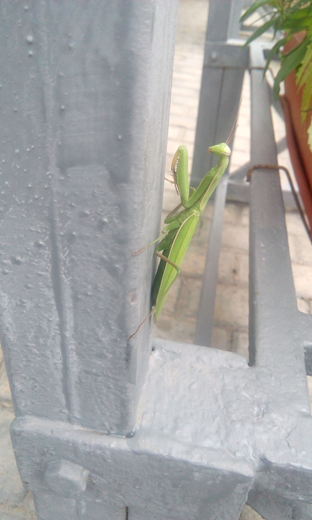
Operator: What's the minimum gripper opening that fits around the screw on metal bracket, in centimeters?
Robot: 1.5
Operator: In the actual world, the screw on metal bracket seen at (66, 478) is how far from the green praying mantis seen at (181, 222), in centimeters?
Robot: 9.9
Operator: The green praying mantis seen at (181, 222) width, in centimeters?
Robot: 1.1
Operator: Actual length of the green praying mantis seen at (181, 222), please. Use centimeters.
Robot: 7.9
Operator: Find the distance between the screw on metal bracket and the camera. Use centimeters.
Robot: 15.3
